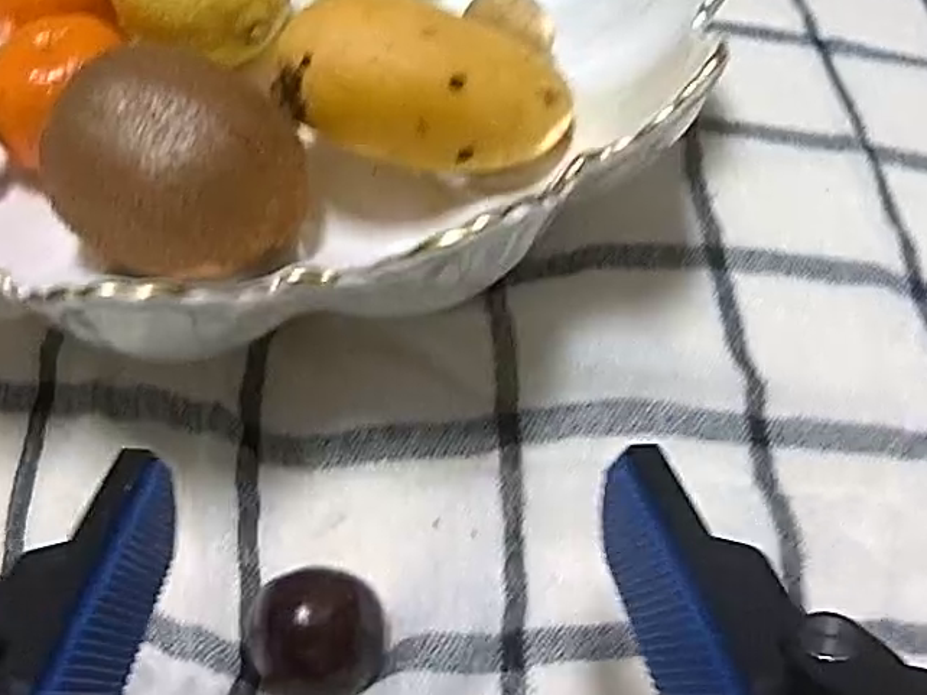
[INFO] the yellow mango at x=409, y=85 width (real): 1.5 inches
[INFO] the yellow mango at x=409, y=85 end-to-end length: 2.9 inches
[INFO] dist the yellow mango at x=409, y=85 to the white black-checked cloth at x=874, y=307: 5.5 inches
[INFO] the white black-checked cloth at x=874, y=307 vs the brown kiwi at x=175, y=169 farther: the white black-checked cloth
